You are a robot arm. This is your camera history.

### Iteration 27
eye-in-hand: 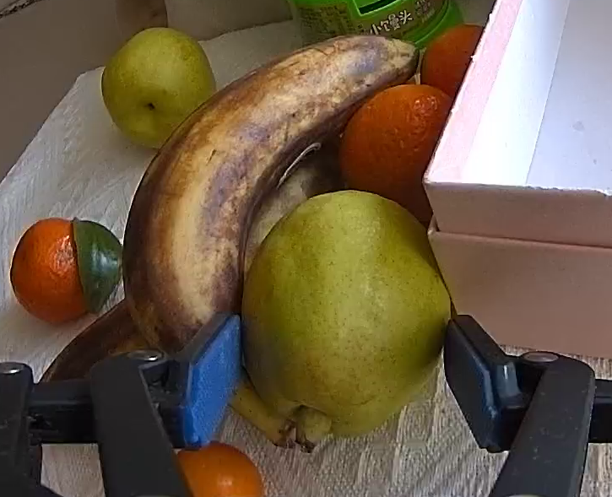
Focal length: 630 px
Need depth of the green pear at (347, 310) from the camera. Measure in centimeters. 15.0 centimeters.
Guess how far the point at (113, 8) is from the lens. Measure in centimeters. 70.2 centimeters.

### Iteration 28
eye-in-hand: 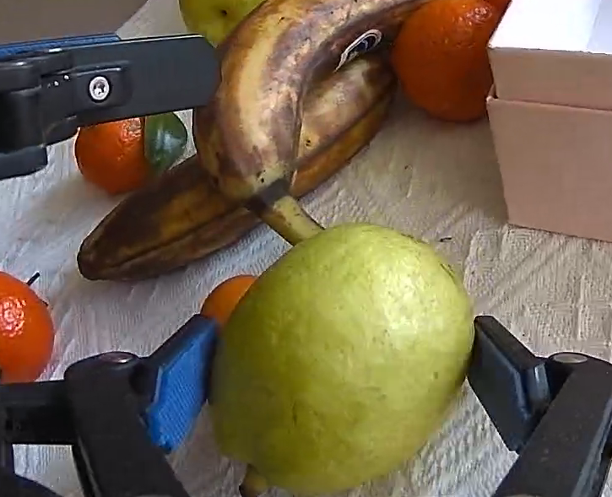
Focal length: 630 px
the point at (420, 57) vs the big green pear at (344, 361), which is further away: The point at (420, 57), by depth.
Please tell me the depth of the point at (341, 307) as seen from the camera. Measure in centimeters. Its depth is about 11.1 centimeters.
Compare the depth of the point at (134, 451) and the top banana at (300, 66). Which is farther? The top banana at (300, 66) is further.
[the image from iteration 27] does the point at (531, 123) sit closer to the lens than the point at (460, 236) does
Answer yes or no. No
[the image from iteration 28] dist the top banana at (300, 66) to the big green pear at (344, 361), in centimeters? I'd say 12.3 centimeters.
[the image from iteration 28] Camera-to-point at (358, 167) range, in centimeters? It's 24.3 centimeters away.
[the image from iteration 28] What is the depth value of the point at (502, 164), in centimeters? 17.6 centimeters, roughly.
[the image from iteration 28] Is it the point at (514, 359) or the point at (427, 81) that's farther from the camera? The point at (427, 81), by depth.
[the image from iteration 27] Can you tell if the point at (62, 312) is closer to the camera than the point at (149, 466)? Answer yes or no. No
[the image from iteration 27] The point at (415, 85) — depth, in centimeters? I'd estimate 20.8 centimeters.
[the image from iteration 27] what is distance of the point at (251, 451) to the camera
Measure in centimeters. It's about 19.2 centimeters away.
